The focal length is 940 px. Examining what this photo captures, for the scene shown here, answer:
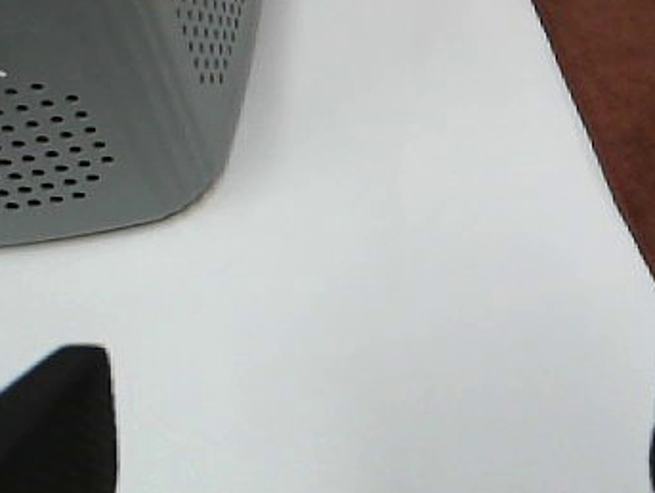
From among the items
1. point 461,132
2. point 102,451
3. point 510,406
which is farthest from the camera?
point 461,132

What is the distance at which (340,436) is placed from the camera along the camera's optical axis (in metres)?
0.389

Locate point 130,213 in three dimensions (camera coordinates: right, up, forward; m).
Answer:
(-0.093, 0.016, 0.455)

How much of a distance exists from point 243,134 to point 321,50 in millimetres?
71

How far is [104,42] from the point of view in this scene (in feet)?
1.199

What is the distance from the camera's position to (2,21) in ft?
1.134

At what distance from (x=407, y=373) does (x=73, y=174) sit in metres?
0.171

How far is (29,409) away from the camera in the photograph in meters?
0.101

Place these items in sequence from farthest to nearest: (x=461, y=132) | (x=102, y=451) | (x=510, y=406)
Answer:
(x=461, y=132) > (x=510, y=406) > (x=102, y=451)

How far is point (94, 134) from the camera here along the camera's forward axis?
404 millimetres

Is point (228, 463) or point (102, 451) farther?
point (228, 463)

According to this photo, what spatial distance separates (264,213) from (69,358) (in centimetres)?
35.1

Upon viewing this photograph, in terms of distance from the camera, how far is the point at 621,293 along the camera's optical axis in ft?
1.325

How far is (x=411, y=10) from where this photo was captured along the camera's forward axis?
53.1cm

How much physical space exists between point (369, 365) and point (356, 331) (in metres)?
0.018

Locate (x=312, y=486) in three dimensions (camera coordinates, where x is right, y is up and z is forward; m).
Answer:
(-0.006, -0.093, 0.379)

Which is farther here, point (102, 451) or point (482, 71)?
point (482, 71)

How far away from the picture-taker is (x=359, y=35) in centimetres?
52.6

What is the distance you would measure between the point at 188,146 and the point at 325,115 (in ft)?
0.293

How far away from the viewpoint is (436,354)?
402mm

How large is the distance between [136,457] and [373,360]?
0.340ft

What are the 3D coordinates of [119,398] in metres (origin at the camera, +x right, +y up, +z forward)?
(-0.088, -0.064, 0.418)

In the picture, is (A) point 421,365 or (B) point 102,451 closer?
(B) point 102,451
